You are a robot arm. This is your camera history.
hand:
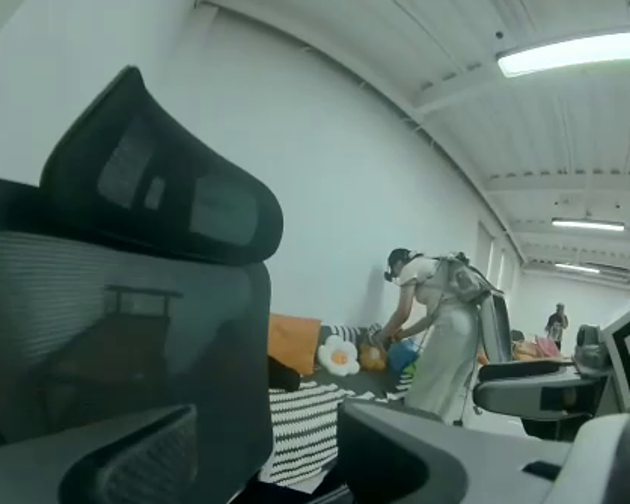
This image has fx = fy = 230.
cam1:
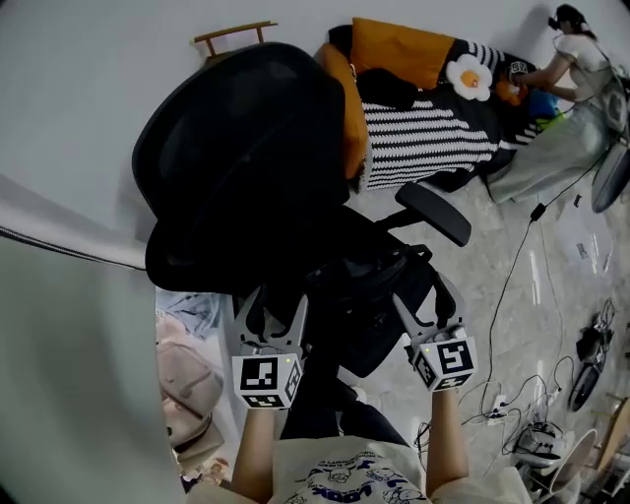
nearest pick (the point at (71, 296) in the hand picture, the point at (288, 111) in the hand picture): point at (71, 296) in the hand picture
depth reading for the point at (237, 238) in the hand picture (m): 0.3
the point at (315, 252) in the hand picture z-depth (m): 1.7
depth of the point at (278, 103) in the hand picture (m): 1.5
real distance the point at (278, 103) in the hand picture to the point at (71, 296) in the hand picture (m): 1.7
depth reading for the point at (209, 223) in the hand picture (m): 0.3
